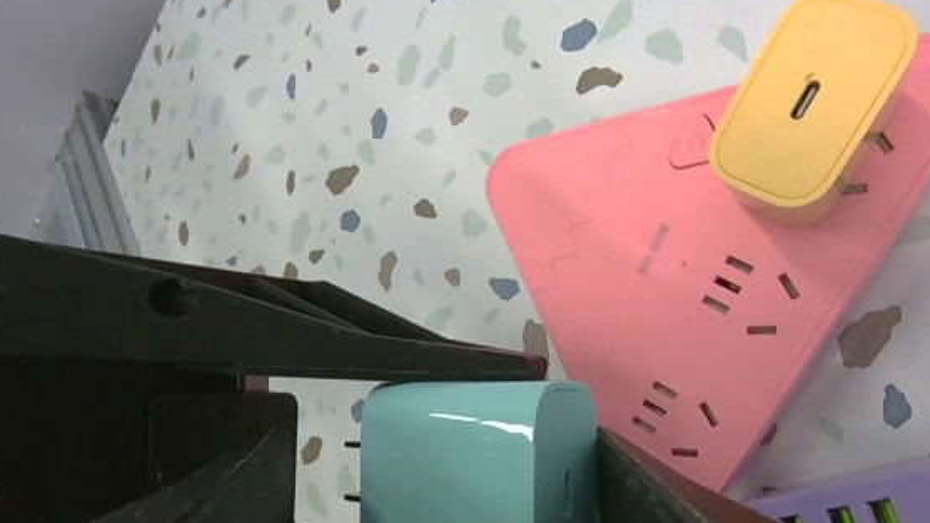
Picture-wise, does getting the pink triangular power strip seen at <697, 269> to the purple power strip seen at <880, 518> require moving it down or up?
down
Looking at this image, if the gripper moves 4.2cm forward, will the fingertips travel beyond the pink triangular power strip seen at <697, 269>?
no
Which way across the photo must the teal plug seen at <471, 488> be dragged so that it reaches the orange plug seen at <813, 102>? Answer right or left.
right
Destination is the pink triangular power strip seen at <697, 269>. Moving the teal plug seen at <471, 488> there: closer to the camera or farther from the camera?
farther
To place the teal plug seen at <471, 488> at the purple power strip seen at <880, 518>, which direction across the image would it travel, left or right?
right
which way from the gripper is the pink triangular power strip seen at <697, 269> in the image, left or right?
right
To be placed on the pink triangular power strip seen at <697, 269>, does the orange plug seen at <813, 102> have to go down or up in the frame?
down
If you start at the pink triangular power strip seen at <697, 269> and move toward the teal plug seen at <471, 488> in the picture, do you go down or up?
down
